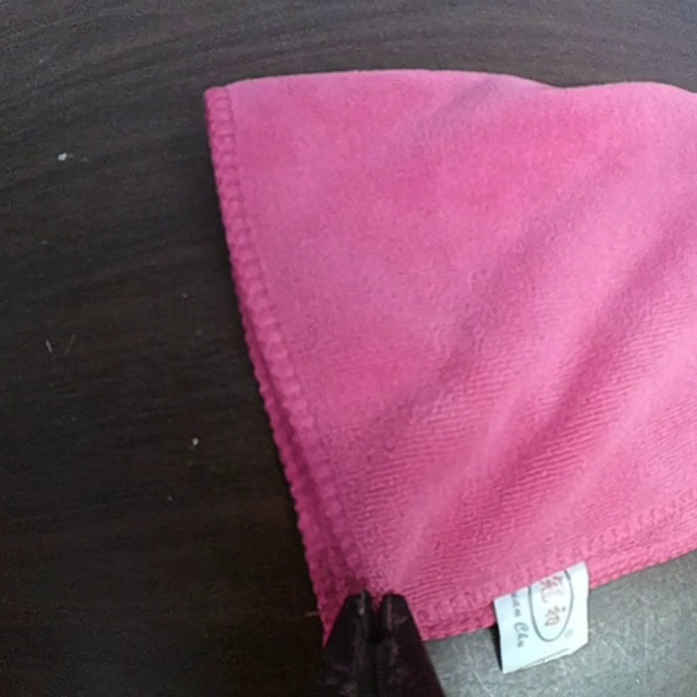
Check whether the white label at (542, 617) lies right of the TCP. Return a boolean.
true

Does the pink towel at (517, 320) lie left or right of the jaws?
Easy: right.

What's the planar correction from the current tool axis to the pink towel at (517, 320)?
The gripper should go 3.3 centimetres right and 5.0 centimetres up.

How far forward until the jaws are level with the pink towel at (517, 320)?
4.3 centimetres forward.

